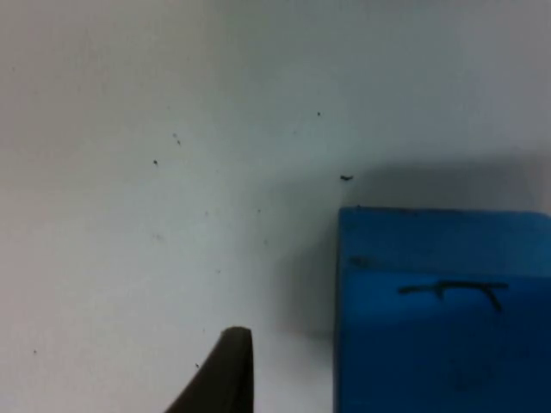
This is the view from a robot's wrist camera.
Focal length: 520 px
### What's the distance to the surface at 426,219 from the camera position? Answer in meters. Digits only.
0.124

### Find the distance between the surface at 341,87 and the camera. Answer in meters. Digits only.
0.129

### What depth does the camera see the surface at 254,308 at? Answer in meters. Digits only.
0.145

